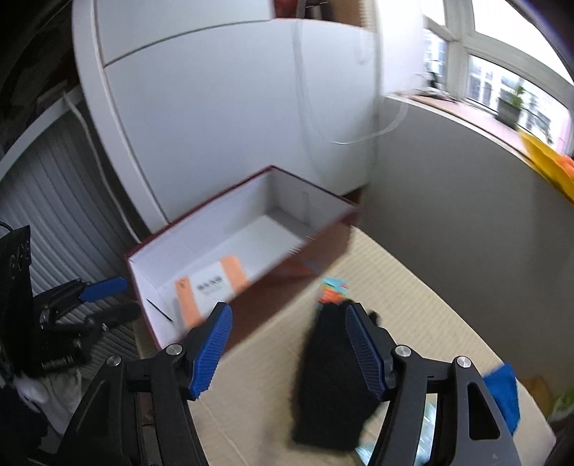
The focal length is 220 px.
[INFO] nearer item, the surface at (340,186) vs the surface at (448,318): The surface at (448,318).
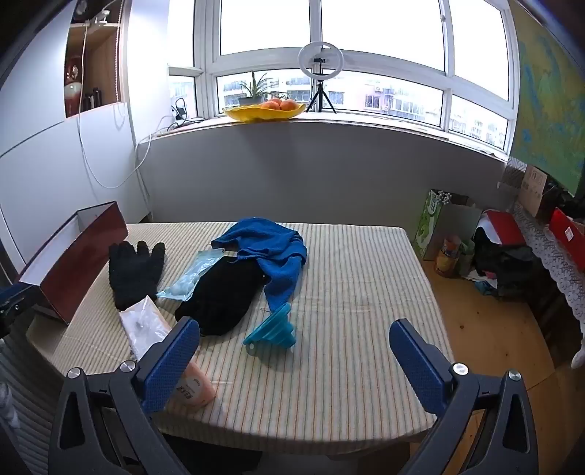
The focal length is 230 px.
[INFO] nearer item, the surface at (113,170) vs the surface at (339,110): The surface at (113,170).
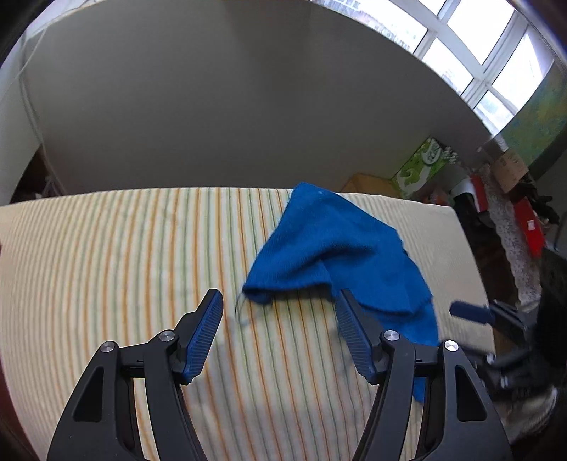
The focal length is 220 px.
[INFO] nearer item, the surface at (356,129) vs the surface at (225,76): The surface at (225,76).
